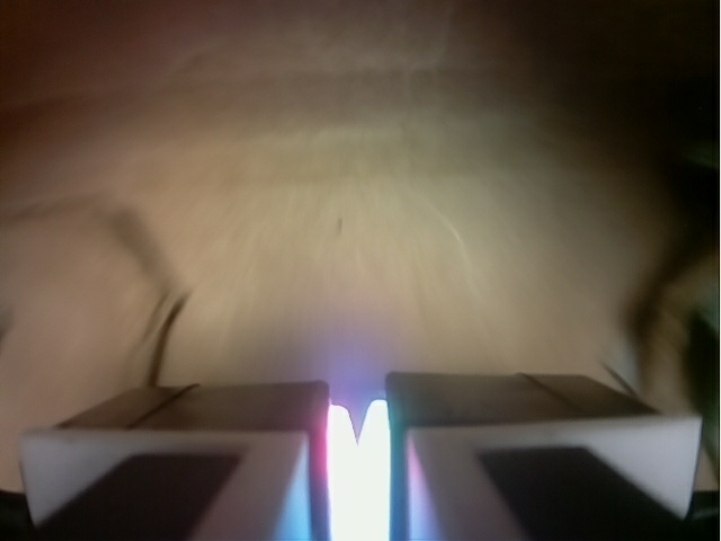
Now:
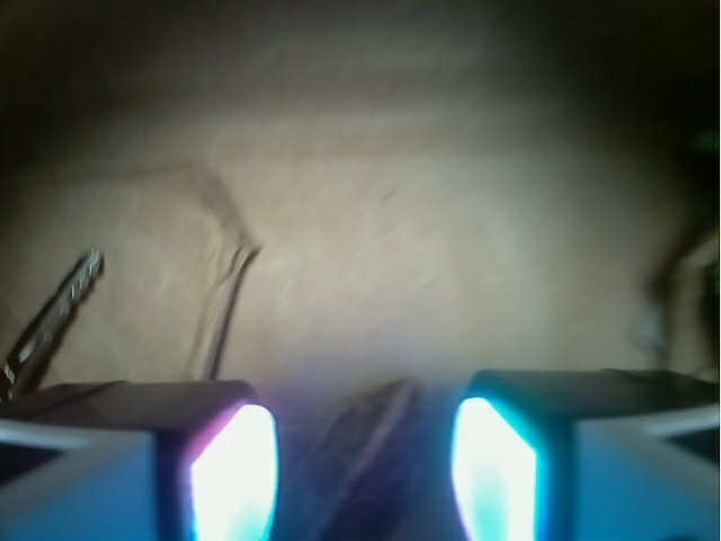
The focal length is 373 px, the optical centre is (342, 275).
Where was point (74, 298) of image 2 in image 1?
out of view
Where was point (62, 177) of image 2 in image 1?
out of view
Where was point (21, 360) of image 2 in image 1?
out of view
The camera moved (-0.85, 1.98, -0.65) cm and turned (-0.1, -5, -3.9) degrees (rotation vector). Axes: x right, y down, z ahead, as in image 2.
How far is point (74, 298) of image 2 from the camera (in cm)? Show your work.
Match in image 1: out of view, so can't triangulate
Depth by eye ≈ 8.5 cm
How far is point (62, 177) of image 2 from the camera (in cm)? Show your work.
Match in image 1: out of view, so can't triangulate
Depth by eye ≈ 8.9 cm
